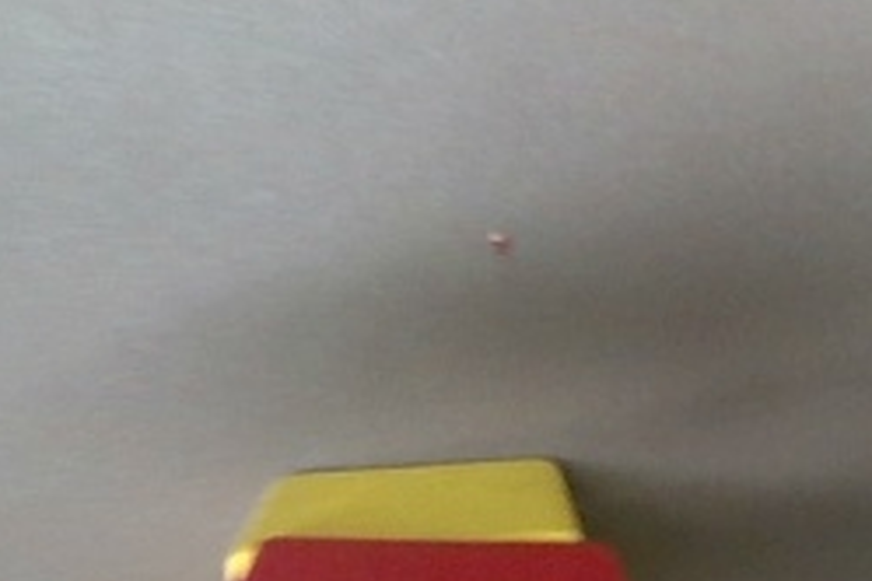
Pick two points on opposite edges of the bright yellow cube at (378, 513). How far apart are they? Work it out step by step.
True span ~ 5.4 cm
Edge pixels: (244, 530), (567, 491)
Apparent span = sqrt((567 - 244)**2 + (530 - 491)**2) = 325 px
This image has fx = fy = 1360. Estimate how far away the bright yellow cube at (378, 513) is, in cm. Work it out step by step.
Distance from the camera = focal length * true span / apparent span = 1360 * 5.4 / 325 = 22.6 cm
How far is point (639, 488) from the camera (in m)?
0.241
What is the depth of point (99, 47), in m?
0.229
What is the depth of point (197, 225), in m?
0.234
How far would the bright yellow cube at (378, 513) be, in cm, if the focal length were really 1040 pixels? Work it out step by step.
Distance from the camera = focal length * true span / apparent span = 1040 * 5.4 / 325 = 17.3 cm
